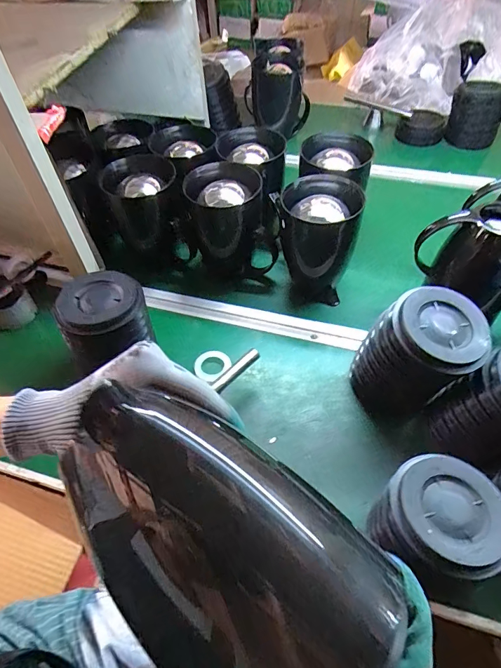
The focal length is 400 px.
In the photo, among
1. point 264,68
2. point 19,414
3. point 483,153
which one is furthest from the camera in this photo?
point 483,153

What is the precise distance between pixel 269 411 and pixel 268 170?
0.430 meters

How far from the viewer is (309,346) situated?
0.689m

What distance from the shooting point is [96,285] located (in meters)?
0.586

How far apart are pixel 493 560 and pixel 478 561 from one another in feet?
0.046

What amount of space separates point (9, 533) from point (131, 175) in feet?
1.940

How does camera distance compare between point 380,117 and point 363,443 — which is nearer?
point 363,443

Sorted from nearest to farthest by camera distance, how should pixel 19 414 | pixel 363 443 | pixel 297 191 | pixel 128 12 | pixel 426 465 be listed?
pixel 19 414
pixel 426 465
pixel 363 443
pixel 297 191
pixel 128 12

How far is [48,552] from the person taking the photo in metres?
0.549

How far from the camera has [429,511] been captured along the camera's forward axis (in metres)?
0.418

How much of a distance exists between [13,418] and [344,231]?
524 mm

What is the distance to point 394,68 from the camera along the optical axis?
1.650m

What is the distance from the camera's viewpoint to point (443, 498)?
1.401ft

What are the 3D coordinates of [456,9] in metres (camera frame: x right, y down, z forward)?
(0.764, -1.205, 1.491)

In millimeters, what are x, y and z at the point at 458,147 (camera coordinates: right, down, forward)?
(565, -506, 1091)

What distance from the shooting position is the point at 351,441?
1.867 ft

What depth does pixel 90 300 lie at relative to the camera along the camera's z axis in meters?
0.565

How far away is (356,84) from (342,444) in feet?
5.566

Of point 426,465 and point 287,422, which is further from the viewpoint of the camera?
point 287,422

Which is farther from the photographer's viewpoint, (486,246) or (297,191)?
(297,191)

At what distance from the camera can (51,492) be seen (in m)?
0.570

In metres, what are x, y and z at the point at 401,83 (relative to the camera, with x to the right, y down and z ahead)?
(0.609, -1.015, 1.626)

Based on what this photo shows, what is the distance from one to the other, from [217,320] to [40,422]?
1.497 ft
